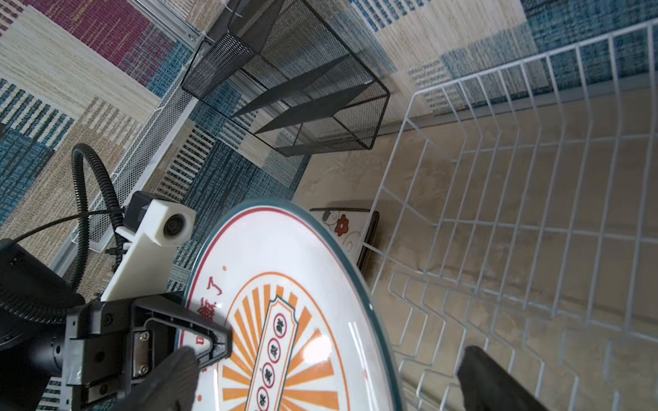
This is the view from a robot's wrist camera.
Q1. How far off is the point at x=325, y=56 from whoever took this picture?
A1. Approximately 59.4 cm.

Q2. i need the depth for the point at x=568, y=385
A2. Approximately 27.8 cm.

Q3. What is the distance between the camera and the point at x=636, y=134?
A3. Approximately 32.4 cm.

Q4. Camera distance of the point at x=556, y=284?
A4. Approximately 31.8 cm.

